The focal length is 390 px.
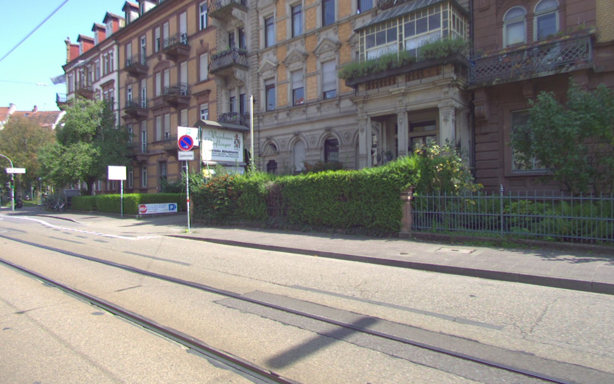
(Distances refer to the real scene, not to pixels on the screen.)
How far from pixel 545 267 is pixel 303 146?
1557 centimetres

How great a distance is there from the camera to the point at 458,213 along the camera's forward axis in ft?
39.7

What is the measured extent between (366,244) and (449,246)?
206 cm

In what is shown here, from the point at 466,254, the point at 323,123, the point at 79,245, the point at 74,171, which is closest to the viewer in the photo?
the point at 466,254

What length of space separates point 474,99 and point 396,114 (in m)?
3.60

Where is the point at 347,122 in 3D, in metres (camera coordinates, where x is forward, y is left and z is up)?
(19.41, -2.01, 3.37)

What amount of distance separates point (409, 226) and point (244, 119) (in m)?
15.6

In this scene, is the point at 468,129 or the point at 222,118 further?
the point at 222,118

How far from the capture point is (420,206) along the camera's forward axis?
11062mm

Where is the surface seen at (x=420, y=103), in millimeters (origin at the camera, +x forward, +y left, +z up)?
(14917, -4285, 3266)

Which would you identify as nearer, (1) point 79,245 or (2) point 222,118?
(1) point 79,245

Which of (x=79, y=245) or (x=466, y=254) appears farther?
(x=79, y=245)

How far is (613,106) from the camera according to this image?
9568mm

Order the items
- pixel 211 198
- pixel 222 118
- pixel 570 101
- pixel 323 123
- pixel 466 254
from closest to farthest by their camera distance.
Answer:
1. pixel 466 254
2. pixel 570 101
3. pixel 211 198
4. pixel 323 123
5. pixel 222 118

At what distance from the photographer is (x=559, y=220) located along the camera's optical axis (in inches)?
356

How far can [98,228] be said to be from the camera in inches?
744

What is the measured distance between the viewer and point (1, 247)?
39.8ft

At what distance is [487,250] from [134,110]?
30641mm

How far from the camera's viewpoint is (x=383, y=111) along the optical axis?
625 inches

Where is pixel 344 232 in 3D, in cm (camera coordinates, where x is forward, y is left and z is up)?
(1235, -116, -124)

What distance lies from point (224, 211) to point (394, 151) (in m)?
7.97

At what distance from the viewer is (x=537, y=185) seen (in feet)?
47.1

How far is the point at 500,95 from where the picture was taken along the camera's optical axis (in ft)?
49.3
